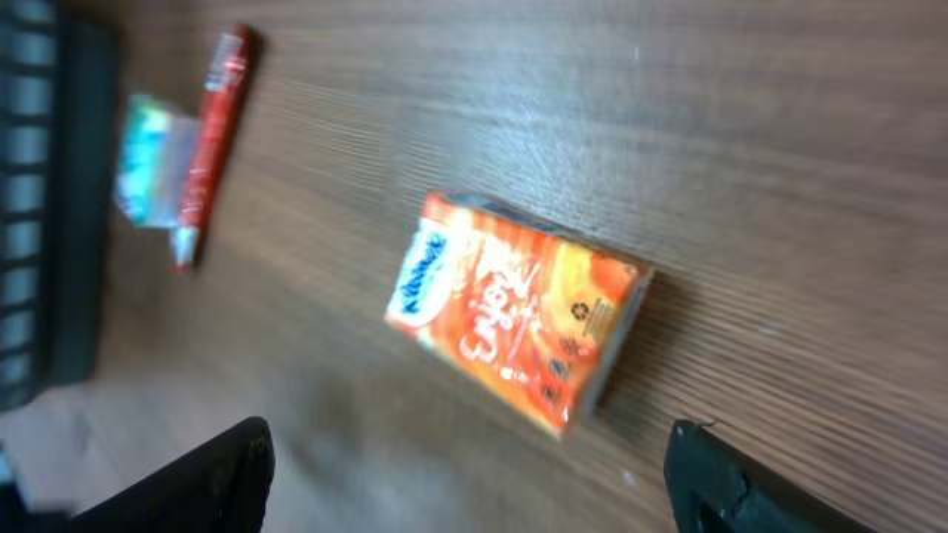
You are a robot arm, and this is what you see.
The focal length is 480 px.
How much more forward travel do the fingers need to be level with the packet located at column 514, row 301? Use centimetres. 5.0 centimetres
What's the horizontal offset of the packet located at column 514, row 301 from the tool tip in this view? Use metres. 0.013 metres right
